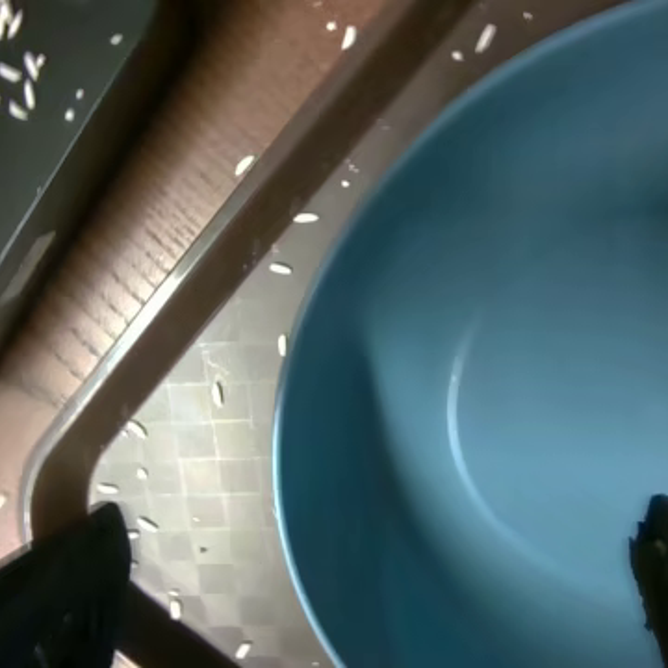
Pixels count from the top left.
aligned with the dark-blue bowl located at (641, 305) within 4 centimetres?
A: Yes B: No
B

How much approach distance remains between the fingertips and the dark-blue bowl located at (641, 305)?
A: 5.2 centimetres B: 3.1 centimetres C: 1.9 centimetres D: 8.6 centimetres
D

